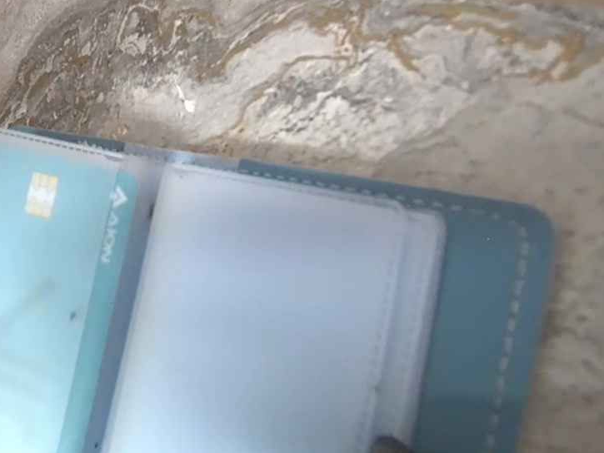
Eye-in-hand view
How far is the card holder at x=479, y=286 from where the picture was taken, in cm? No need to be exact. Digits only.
11
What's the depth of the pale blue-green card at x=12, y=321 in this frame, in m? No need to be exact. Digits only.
0.14
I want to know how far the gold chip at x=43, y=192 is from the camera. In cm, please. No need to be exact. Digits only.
14
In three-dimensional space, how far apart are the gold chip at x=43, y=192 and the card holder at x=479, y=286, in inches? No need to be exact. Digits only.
4
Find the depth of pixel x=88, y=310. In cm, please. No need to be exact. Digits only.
14
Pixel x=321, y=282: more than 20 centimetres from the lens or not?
No
